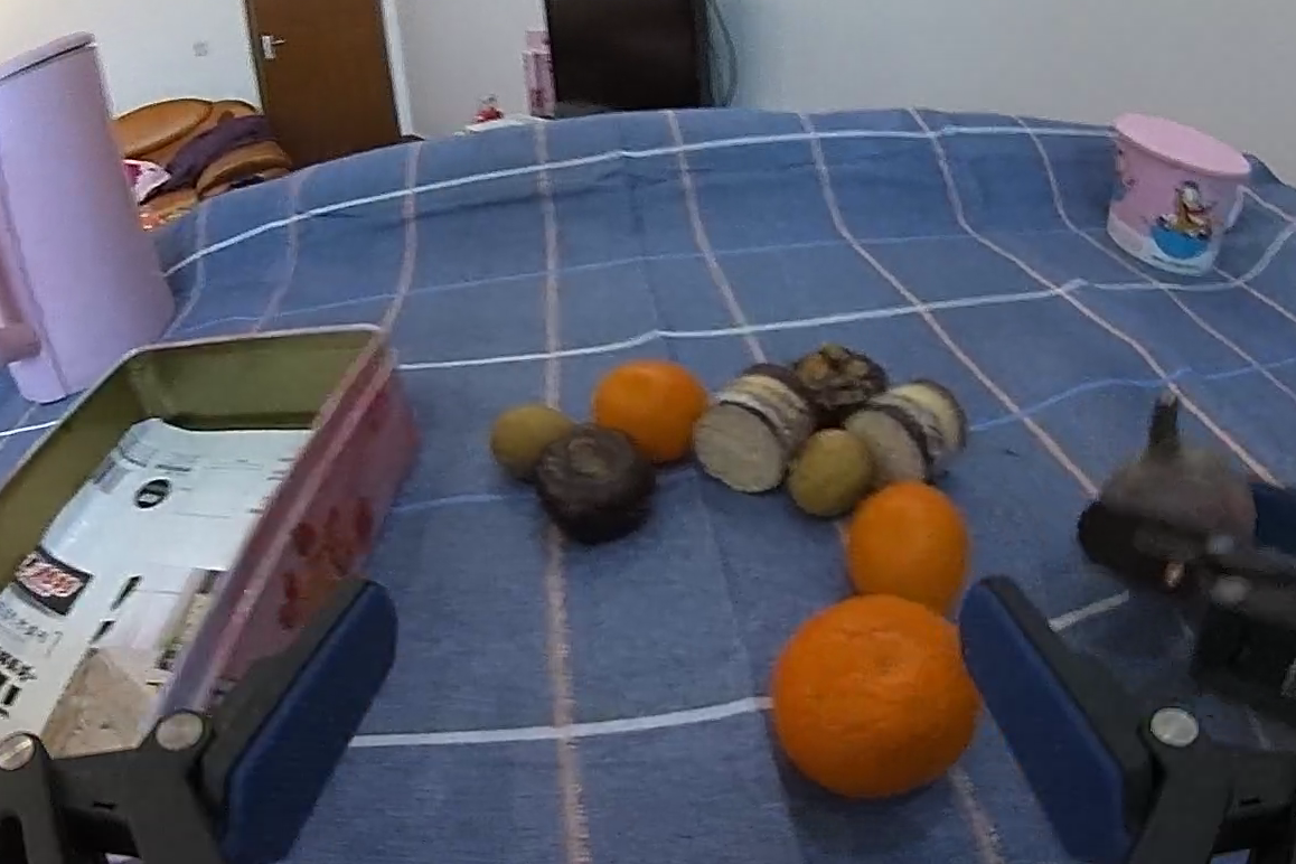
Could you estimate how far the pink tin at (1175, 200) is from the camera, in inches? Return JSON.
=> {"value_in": 13.1}
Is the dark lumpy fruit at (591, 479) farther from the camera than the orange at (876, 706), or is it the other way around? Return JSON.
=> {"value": "dark lumpy fruit"}
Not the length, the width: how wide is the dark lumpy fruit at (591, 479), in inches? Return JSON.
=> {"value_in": 1.3}
